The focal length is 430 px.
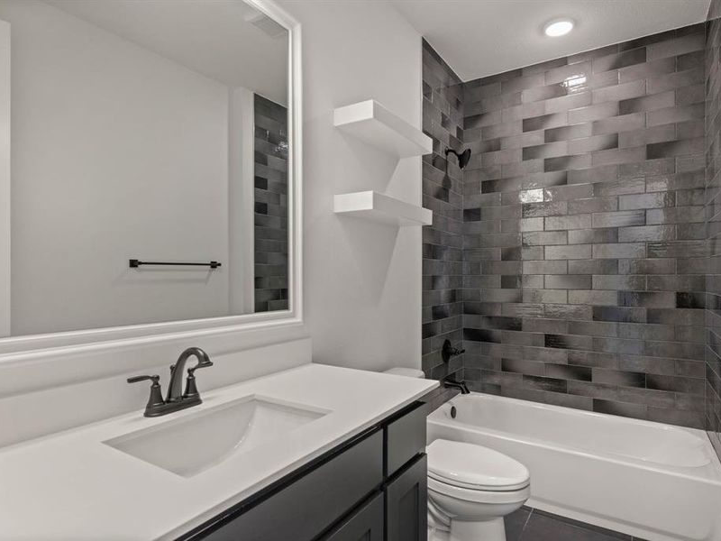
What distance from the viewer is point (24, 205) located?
3.04 feet

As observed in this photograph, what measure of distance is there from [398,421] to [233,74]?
1.19 meters

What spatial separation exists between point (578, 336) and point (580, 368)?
20 cm

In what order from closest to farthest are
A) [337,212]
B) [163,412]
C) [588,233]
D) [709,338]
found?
[163,412], [337,212], [709,338], [588,233]

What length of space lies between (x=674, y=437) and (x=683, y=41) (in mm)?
2250

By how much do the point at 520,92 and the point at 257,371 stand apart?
2.59 m

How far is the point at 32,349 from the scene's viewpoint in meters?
0.93

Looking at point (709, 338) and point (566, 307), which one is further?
point (566, 307)

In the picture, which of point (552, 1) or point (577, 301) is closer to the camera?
point (552, 1)

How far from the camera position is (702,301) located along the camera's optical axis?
2.35 metres

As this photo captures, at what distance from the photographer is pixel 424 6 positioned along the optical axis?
233cm

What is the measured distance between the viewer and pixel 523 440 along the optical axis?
221 centimetres

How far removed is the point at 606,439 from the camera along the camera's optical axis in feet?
8.22

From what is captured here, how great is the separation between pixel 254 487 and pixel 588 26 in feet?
9.50

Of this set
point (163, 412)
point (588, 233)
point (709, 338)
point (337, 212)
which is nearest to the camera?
point (163, 412)

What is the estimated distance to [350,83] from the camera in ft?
6.33

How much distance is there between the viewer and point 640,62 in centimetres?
255

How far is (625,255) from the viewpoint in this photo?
255cm

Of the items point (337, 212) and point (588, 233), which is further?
point (588, 233)

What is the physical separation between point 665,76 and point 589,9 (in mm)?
630

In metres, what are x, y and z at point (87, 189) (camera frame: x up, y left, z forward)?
(0.19, 0.64, 1.03)

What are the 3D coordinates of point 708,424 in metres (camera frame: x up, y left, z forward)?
(-0.83, -1.87, 2.26)

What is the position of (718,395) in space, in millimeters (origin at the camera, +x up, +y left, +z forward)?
(-585, -1682, 1970)
